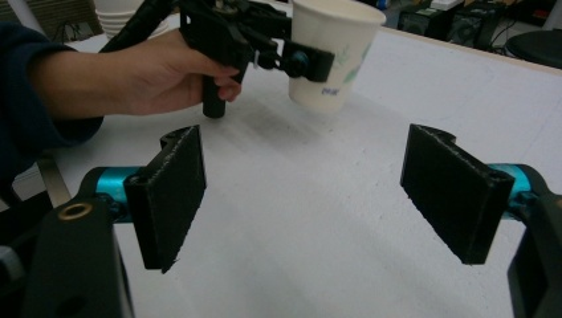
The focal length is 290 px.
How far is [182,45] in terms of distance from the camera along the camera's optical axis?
0.232 m

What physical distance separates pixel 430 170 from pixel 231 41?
0.163m

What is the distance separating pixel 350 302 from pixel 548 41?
3.944 ft

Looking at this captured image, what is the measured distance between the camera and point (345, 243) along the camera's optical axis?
200 mm

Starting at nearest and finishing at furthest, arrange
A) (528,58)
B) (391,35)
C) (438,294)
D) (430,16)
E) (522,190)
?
(522,190)
(438,294)
(391,35)
(528,58)
(430,16)

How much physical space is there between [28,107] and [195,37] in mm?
137

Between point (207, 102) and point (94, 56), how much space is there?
0.101 m

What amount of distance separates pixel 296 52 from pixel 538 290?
18.8 cm

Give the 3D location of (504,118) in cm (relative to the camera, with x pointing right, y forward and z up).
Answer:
(23.0, 29.5, 4.1)

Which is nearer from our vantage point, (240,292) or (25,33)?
(240,292)

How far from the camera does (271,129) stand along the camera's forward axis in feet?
0.996

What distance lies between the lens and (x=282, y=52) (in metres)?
0.217

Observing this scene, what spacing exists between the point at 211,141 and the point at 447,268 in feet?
0.744

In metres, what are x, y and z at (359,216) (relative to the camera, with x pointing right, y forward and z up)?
(0.059, 0.216, -0.044)

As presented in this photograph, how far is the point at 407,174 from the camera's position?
0.367 feet

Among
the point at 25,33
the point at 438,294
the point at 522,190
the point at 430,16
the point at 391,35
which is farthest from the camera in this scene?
the point at 430,16

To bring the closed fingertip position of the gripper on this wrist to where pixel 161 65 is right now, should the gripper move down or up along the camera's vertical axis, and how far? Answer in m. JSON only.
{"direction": "up", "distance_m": 0.081}

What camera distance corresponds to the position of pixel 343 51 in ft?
0.701

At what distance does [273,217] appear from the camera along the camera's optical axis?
220 mm

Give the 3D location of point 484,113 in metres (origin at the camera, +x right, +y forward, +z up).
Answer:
(0.216, 0.303, 0.048)

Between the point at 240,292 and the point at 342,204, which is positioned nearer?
the point at 240,292

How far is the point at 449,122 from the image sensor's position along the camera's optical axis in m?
0.293

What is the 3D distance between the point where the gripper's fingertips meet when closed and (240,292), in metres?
0.108

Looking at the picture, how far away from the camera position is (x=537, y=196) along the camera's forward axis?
0.245ft

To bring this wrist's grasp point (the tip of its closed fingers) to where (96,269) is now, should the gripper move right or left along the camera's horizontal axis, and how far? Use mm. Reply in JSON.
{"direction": "left", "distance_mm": 41}

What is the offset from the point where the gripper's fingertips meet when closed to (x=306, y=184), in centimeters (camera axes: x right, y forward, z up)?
(1.3, 13.0, -1.6)

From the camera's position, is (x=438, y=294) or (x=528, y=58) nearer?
(x=438, y=294)
